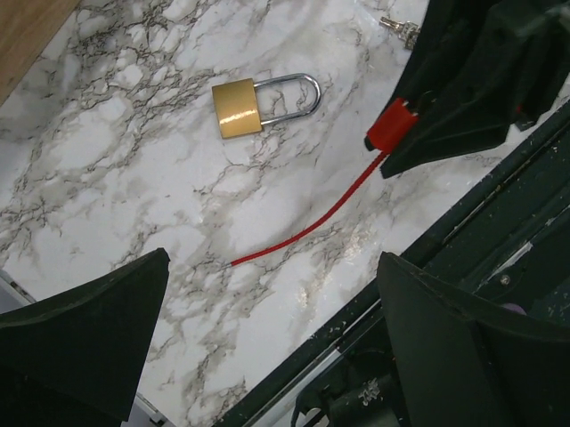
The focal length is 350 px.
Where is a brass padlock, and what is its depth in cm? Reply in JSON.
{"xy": [234, 98], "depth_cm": 37.0}
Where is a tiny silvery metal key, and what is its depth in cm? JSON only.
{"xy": [406, 30], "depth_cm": 36.5}
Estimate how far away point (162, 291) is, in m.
0.14
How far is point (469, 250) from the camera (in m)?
0.40
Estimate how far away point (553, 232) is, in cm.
38.6
